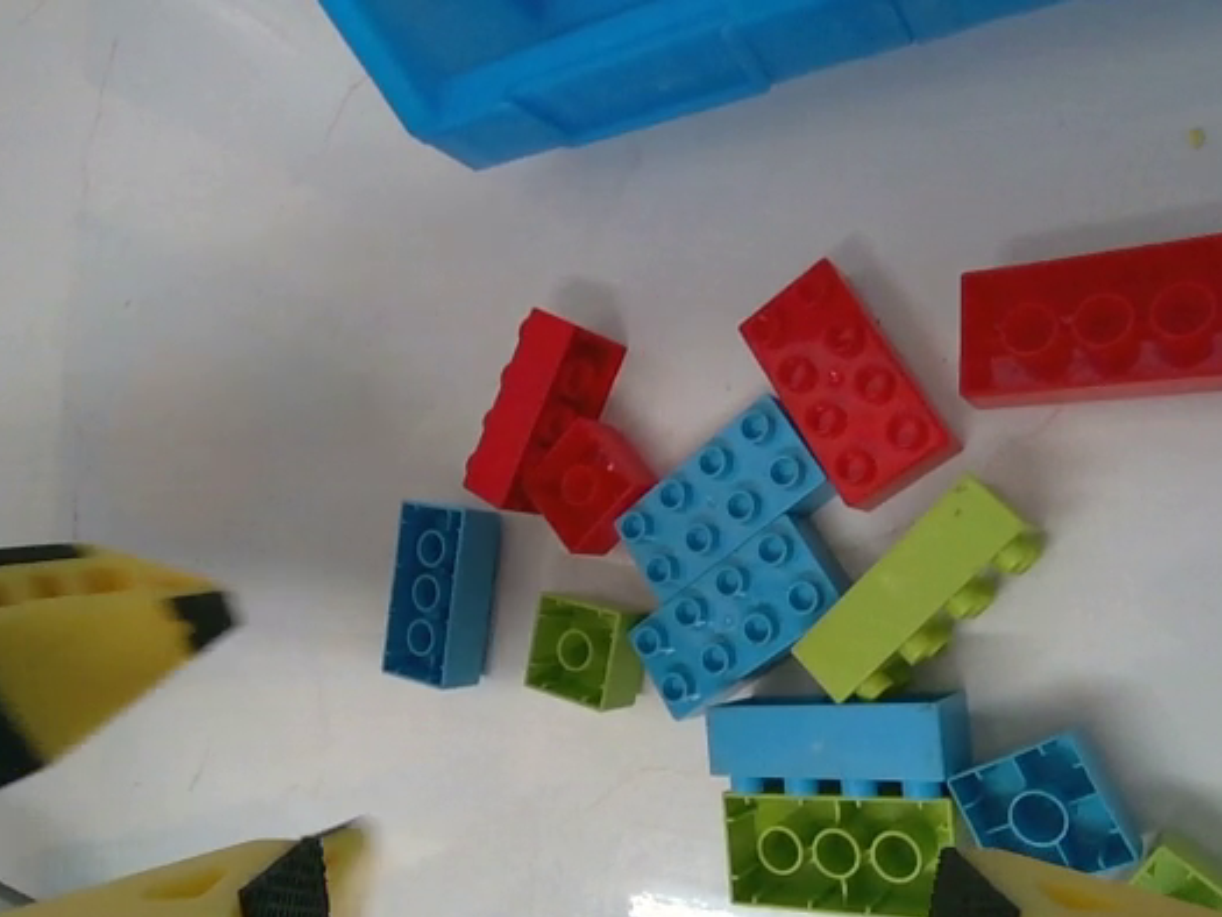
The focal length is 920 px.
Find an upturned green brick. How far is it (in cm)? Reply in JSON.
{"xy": [836, 855], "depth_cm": 24.5}
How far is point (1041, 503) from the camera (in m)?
0.238
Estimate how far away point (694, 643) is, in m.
0.271
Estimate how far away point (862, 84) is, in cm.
26.8
